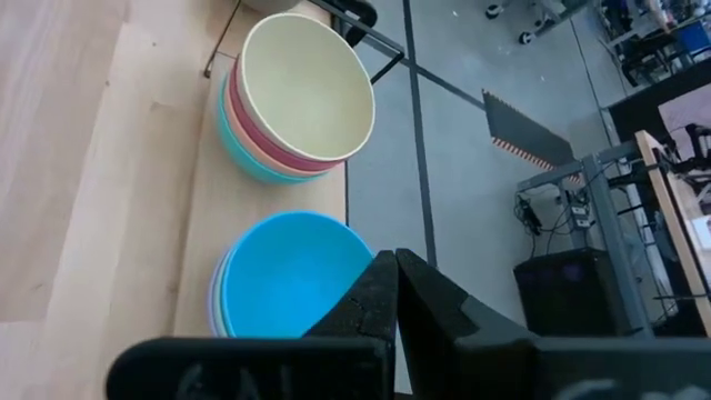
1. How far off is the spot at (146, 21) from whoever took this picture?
It's roughly 450 mm from the lens.
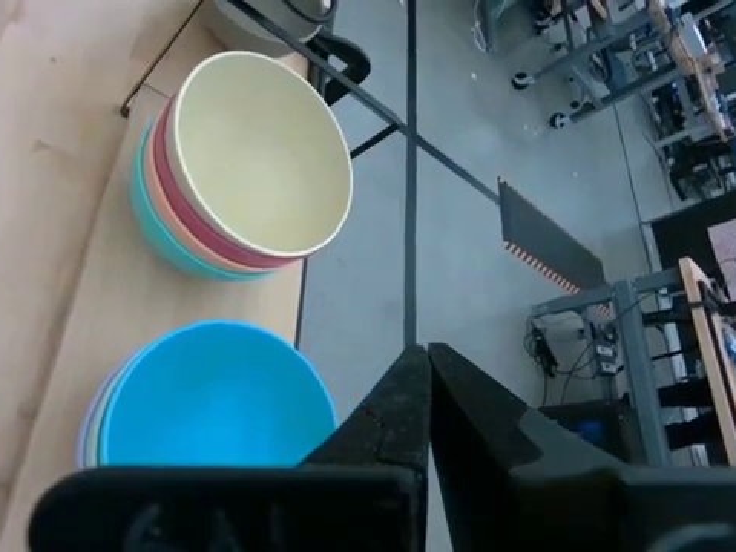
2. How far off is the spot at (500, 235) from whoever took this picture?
It's roughly 2707 mm from the lens.
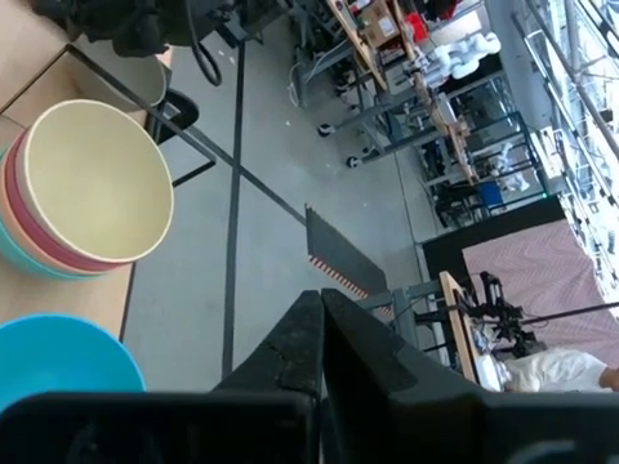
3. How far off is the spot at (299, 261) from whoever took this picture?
It's roughly 2700 mm from the lens.
